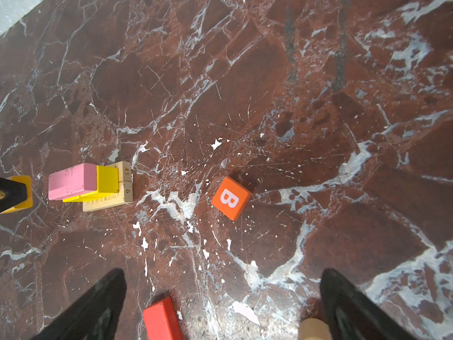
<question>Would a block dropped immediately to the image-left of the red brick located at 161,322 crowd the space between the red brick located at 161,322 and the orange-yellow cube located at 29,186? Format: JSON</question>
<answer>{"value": "yes"}</answer>
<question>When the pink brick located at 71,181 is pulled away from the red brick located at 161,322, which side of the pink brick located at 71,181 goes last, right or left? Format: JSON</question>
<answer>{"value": "right"}</answer>
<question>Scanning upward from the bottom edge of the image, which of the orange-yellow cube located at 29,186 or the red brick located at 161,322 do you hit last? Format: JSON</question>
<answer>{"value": "the orange-yellow cube"}</answer>
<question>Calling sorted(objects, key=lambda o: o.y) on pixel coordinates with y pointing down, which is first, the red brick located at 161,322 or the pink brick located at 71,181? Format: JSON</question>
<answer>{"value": "the pink brick"}</answer>
